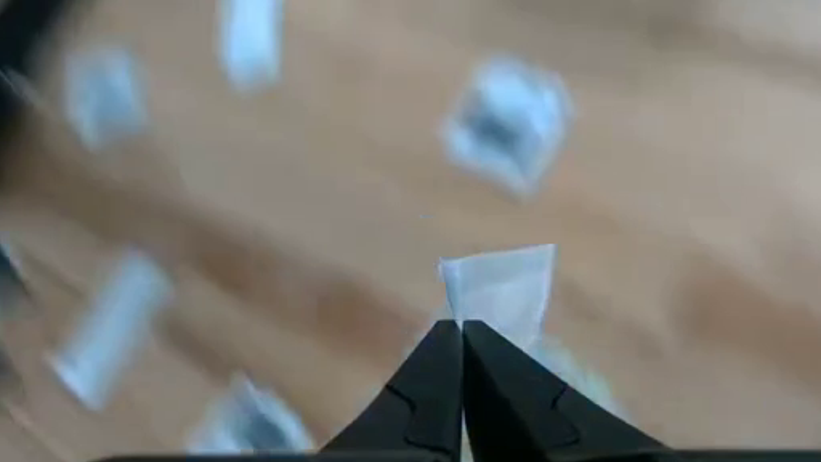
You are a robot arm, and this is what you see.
How long does the narrow white packet at 109,336 measure from end to end? Give it in centimetres. Number only. Answer: 9.2
